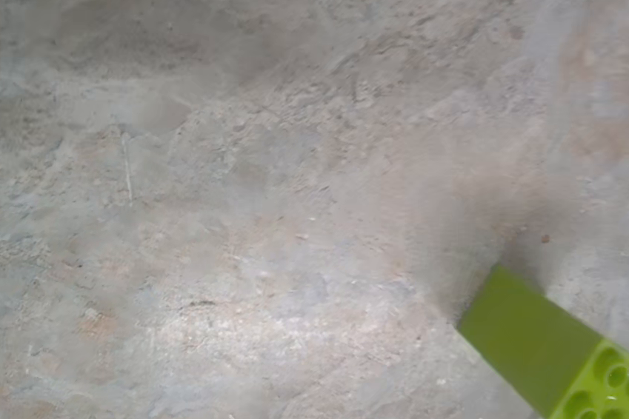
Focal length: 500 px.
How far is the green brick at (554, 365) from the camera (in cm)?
15.5
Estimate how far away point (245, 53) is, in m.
0.162
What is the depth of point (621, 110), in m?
0.197
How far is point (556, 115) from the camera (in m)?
0.191
